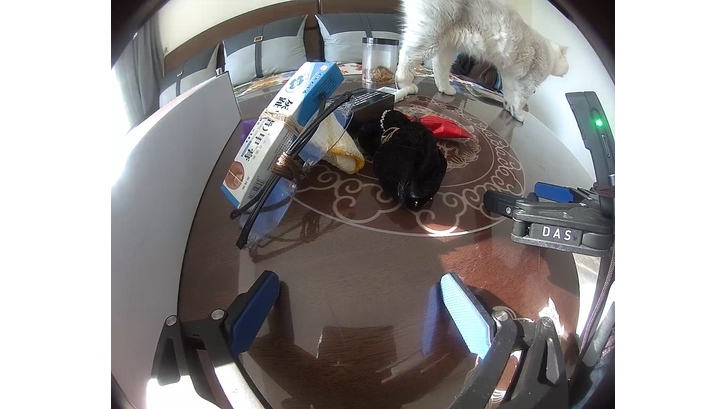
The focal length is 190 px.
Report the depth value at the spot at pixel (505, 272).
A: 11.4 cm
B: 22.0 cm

A

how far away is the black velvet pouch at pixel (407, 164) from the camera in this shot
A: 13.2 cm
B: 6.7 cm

A

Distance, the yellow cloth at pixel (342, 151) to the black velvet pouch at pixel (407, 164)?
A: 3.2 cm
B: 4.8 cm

B

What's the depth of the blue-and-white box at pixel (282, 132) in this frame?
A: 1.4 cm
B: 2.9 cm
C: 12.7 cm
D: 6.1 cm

C

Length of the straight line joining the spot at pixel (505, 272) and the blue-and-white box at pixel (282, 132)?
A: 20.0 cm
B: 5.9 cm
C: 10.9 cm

A

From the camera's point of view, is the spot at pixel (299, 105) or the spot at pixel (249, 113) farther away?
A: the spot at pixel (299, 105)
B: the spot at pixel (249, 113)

B

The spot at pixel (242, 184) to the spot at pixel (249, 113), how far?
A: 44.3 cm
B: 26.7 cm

B

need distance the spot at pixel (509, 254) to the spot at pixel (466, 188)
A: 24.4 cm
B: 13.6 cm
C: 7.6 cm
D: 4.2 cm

C

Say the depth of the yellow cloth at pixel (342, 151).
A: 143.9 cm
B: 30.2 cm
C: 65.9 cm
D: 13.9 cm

D

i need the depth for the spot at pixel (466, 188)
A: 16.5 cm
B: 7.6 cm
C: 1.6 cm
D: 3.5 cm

A

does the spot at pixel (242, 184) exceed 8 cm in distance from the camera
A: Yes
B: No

A

